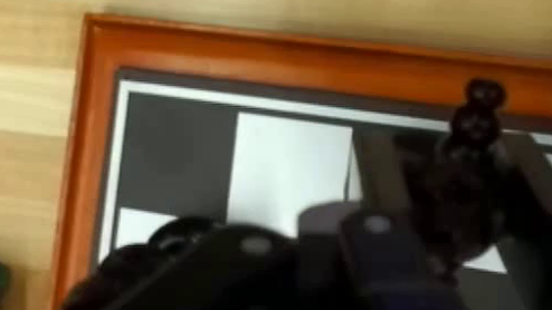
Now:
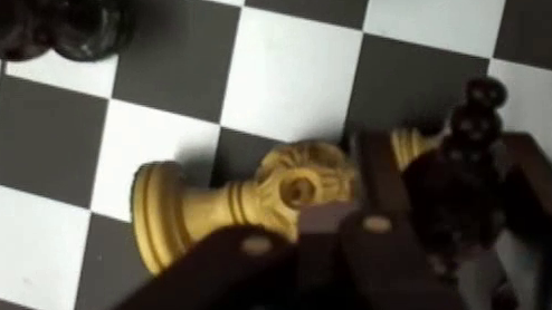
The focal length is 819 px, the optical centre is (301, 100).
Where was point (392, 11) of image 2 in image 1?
hidden
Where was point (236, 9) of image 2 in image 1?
hidden
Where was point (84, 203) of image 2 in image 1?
out of view
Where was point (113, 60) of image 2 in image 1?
hidden
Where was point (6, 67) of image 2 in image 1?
hidden
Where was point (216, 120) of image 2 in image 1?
out of view
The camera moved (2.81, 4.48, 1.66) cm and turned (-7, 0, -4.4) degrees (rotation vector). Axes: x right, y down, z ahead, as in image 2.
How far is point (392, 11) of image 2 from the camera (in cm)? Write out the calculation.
Same point in image 1: hidden, so can't triangulate
Depth by eye ≈ 25.0 cm
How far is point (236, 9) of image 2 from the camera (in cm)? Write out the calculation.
Same point in image 1: hidden, so can't triangulate
Depth by eye ≈ 26.2 cm
